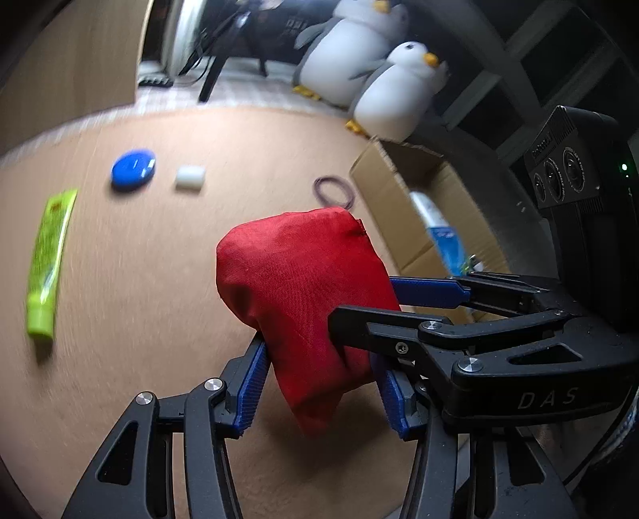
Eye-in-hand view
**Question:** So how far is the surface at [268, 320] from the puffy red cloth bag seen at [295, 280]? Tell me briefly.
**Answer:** roughly 21 mm

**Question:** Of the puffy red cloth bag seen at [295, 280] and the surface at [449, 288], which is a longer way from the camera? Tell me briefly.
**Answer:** the surface at [449, 288]

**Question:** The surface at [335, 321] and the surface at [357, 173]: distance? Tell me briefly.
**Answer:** Estimated: 245 mm.

